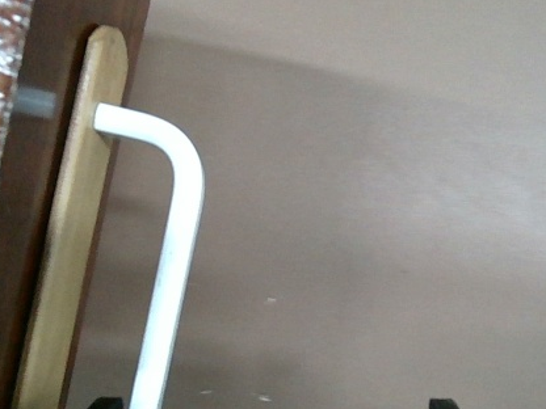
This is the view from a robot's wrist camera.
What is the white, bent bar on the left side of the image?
It appears to be a handle.

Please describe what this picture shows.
The picture shows a curved, pale bar attached to a light wooden strip with a rounded end, beside a dark brown edge and a broad greyish-brown surface.

How far away from the viewer does the surface at [450, 241] sit? Answer in metres. Return JSON.
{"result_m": 0.280}

Quick sanity check: the handle at [168, 294] more than 0.065m out from the camera? Return JSON.
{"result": true}

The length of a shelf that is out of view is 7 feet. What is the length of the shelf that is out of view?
The shelf is 7 feet long.

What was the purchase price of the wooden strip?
It cannot be determined from the photo.

